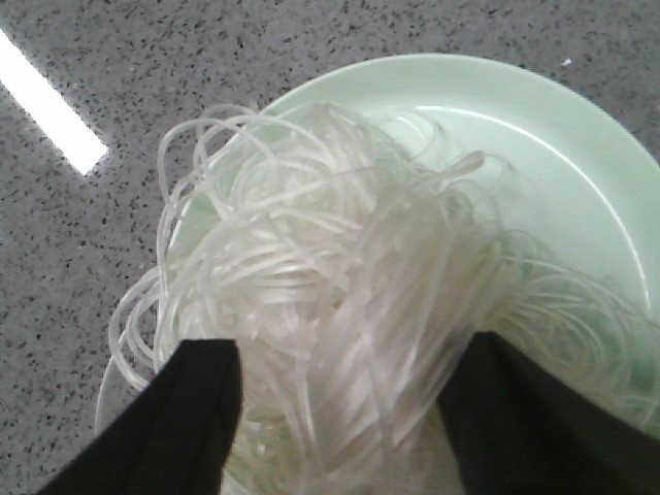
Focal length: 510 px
Taking depth into account, the spot at pixel (307, 39) and the spot at pixel (468, 381) are 17 cm apart.
Along the camera's viewing axis, the spot at pixel (383, 42) is 21 cm out.
From the lens, the spot at pixel (539, 63) is about 20 cm away.
Measured from the camera, the closer of the spot at pixel (100, 26) and the spot at pixel (468, 381) is the spot at pixel (468, 381).
Looking at the spot at pixel (542, 403) and the spot at pixel (53, 371), what sits nearer the lens is the spot at pixel (542, 403).
The image puts the spot at pixel (307, 39) at a depth of 22 cm.
